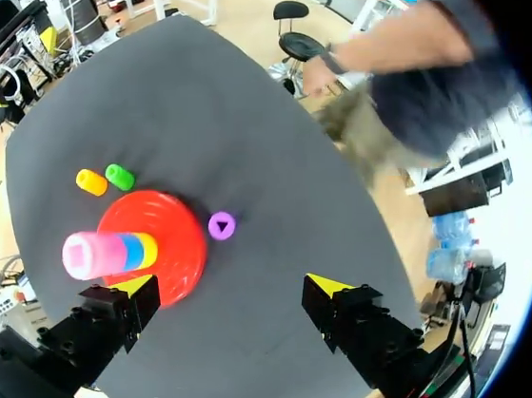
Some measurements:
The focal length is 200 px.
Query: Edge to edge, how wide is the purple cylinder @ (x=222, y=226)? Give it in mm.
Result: Best guess: 32mm.
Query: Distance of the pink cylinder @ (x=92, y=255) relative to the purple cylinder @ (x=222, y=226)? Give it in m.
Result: I get 0.156m.
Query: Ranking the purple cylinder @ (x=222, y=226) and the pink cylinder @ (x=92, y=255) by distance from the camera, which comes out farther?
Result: The purple cylinder sits farther back.
